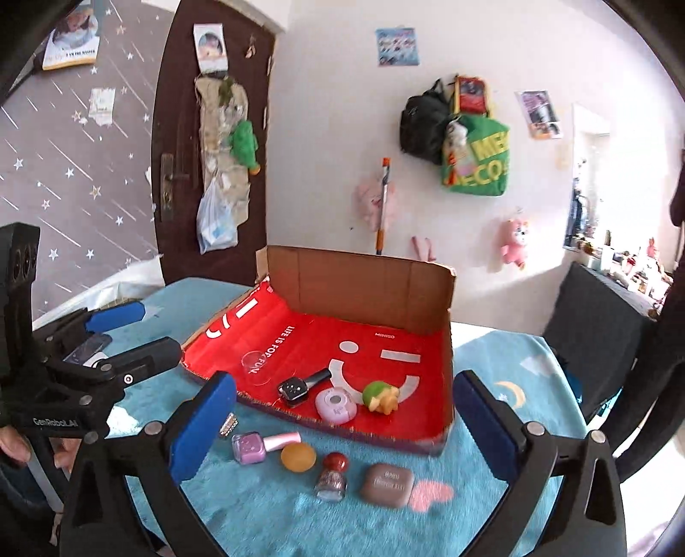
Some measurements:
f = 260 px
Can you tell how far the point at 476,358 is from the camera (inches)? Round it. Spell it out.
seventeen inches

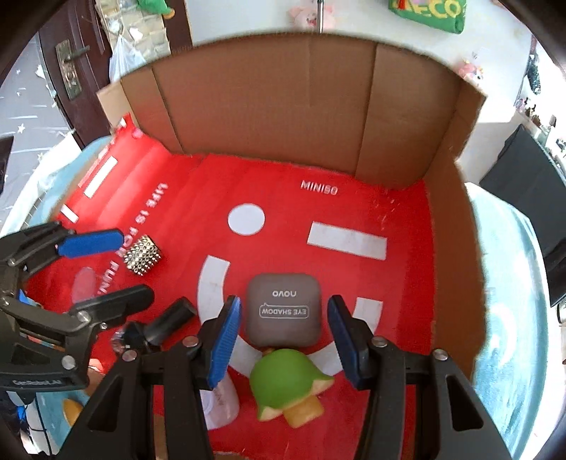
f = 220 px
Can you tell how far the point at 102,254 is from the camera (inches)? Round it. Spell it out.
seven inches

